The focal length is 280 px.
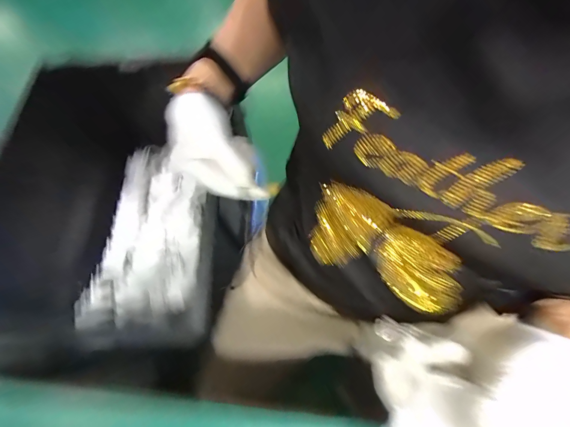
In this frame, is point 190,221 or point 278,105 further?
point 190,221

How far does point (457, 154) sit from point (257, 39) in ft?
0.907

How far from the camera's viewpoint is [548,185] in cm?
15.5

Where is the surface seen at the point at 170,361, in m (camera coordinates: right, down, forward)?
(-0.212, 0.276, 0.525)

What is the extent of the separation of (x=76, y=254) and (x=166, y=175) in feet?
1.080

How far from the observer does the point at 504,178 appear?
0.535 ft

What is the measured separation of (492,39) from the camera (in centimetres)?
13.7

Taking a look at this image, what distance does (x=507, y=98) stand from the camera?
144 millimetres

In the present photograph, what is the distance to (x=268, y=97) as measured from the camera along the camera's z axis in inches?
15.69

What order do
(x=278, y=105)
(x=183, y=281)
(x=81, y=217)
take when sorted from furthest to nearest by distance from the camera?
(x=81, y=217) > (x=183, y=281) > (x=278, y=105)

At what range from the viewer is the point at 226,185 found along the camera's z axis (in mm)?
294

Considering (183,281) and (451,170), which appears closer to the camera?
(451,170)

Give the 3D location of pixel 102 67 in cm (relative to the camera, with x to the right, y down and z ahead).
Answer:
(-38.6, -30.8, 59.7)

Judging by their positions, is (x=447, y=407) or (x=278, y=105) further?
(x=278, y=105)

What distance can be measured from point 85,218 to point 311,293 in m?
0.661

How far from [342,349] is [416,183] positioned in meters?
0.339

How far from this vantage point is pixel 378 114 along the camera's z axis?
0.179 metres

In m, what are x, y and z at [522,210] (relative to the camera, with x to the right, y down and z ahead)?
(0.138, -0.002, 0.164)

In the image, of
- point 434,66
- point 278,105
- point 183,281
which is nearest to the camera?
point 434,66

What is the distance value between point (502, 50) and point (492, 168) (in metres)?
0.061

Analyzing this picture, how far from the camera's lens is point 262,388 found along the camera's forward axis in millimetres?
453

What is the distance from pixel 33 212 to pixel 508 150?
0.849 metres

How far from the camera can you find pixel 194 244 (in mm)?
674
